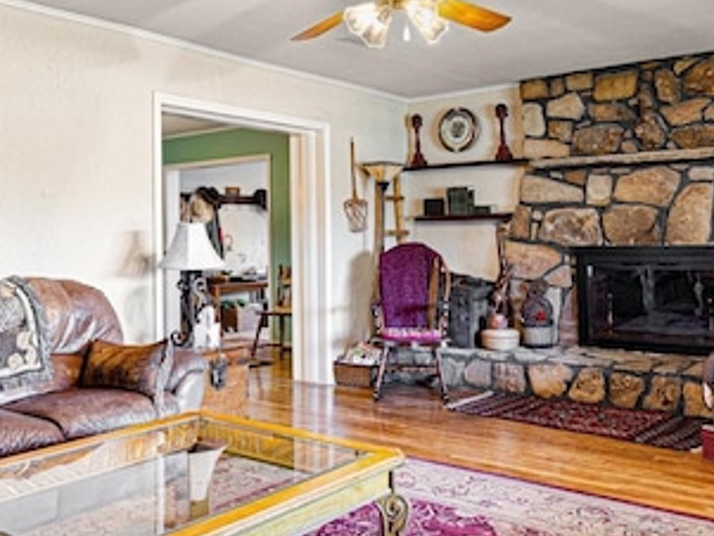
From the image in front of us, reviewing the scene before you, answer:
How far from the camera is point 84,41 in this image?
13.9ft

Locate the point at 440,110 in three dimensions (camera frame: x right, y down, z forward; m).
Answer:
(0.74, -1.43, 6.79)

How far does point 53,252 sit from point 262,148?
3995 millimetres

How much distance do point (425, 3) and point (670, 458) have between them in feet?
8.99

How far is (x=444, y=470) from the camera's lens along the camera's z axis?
3.93m

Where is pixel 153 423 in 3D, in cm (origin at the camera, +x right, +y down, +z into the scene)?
(-82, 61, 305)

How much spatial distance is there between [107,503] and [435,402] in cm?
359

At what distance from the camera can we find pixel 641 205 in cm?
574

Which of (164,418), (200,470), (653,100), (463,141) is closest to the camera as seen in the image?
(200,470)

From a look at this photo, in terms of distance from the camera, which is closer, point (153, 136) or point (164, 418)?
point (164, 418)

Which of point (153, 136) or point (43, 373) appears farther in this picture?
point (153, 136)

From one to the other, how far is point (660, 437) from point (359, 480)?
2.81m

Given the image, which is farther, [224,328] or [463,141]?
[224,328]

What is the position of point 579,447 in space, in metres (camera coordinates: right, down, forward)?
(1.24, 0.99, 4.39)

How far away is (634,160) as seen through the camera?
5.69 metres

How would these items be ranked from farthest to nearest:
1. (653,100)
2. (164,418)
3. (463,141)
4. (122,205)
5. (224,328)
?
(224,328) → (463,141) → (653,100) → (122,205) → (164,418)

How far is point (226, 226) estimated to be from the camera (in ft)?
31.2

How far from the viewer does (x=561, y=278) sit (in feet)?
20.0

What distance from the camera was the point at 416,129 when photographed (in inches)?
271

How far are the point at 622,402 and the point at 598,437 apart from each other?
789mm

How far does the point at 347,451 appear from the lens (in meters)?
2.63

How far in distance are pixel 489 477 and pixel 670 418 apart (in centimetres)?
181

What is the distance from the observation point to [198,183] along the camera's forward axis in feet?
31.4
